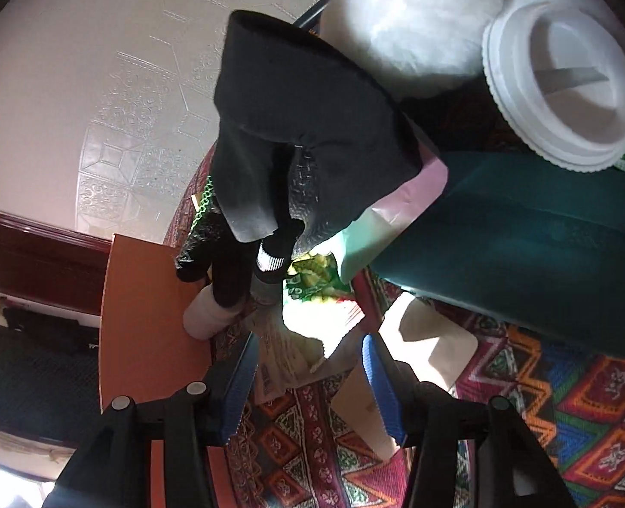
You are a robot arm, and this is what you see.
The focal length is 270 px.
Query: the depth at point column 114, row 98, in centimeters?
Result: The camera sees point column 114, row 98 at a depth of 37.3 centimeters.
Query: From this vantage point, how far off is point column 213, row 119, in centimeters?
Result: The depth of point column 213, row 119 is 50.8 centimeters.
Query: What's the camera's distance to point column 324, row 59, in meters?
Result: The estimated depth of point column 324, row 59 from the camera is 0.071 meters.
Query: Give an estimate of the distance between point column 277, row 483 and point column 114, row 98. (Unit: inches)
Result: The real-world distance between point column 277, row 483 and point column 114, row 98 is approximately 27.2 inches.
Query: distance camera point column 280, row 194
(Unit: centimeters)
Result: Point column 280, row 194 appears at a camera distance of 14.3 centimeters.
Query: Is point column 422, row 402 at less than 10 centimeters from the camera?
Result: Yep.
